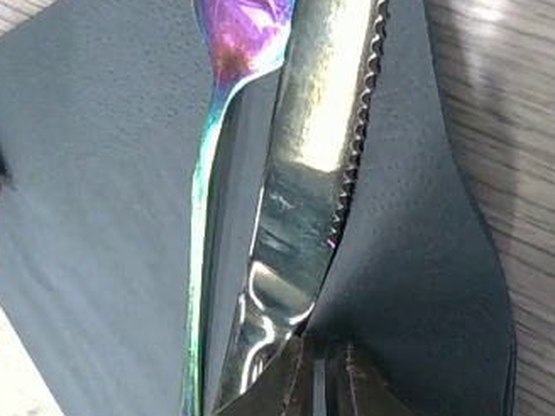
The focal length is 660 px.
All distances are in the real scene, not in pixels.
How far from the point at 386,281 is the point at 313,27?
0.050 meters

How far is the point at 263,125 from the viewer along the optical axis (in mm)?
133

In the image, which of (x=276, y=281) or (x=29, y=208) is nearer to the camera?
(x=276, y=281)

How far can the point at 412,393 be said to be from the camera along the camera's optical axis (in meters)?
0.137

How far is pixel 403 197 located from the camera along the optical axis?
12.0 cm

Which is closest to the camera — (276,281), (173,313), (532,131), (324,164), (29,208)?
(532,131)

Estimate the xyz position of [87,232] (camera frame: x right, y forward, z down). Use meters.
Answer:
(-0.053, 0.191, 0.007)

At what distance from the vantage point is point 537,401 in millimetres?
123

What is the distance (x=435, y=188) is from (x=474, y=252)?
0.045 ft

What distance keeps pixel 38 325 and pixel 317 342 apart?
5.07 inches

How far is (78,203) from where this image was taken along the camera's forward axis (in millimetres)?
187

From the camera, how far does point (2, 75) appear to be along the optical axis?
0.182m

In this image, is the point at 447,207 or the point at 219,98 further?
the point at 219,98

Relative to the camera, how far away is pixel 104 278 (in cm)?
19.6

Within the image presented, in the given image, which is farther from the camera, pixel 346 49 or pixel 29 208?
pixel 29 208

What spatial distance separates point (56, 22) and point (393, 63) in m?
0.087

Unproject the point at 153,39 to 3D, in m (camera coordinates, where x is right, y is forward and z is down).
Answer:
(-0.025, 0.143, -0.034)

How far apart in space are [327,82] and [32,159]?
4.19 inches

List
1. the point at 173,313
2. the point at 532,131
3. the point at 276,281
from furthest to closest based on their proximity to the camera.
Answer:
1. the point at 173,313
2. the point at 276,281
3. the point at 532,131

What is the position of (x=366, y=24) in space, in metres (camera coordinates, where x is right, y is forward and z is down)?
(0.014, 0.108, -0.029)

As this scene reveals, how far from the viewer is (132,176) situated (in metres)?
0.167

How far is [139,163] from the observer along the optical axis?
0.538 ft
